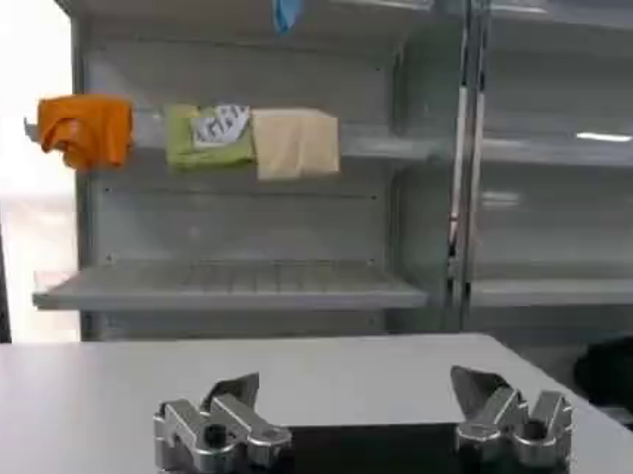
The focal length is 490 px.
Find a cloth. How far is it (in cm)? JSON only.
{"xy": [84, 121], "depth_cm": 101.7}
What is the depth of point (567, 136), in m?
1.624
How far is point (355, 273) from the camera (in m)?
1.413
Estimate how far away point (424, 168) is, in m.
1.253
